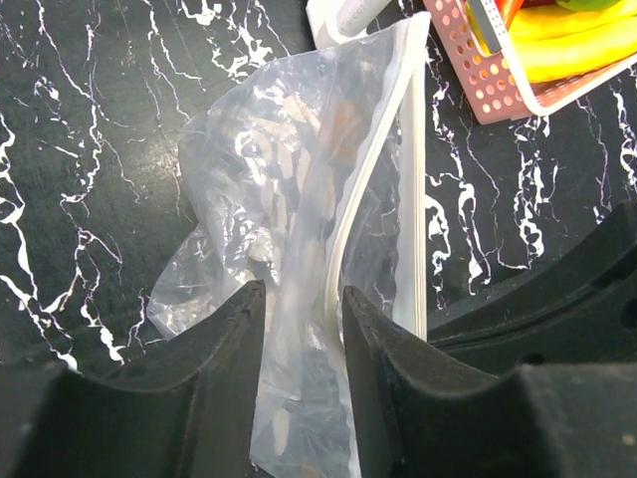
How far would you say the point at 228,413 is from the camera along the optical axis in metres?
0.092

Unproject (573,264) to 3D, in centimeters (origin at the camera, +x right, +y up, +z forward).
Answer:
(7.8, -0.8, 13.3)

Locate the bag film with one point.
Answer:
(292, 179)

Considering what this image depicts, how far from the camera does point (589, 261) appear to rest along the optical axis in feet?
0.416

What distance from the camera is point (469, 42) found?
386 mm

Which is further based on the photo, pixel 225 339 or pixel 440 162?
pixel 440 162

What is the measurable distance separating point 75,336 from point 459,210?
36.2 centimetres

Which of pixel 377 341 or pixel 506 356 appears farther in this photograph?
pixel 506 356

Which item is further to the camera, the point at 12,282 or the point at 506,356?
the point at 12,282

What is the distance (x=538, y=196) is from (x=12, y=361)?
507 mm

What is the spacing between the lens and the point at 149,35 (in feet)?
1.128

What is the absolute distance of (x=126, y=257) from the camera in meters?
0.344

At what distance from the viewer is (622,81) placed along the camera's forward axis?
19.09 inches

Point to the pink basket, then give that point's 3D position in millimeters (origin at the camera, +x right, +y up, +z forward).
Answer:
(481, 70), at (145, 151, 387)

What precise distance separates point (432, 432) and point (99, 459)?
0.038m

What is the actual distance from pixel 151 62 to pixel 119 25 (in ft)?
0.118

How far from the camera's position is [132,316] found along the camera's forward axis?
34.7 cm

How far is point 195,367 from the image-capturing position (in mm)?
76

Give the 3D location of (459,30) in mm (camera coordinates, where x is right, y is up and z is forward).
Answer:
(124, 184, 382)
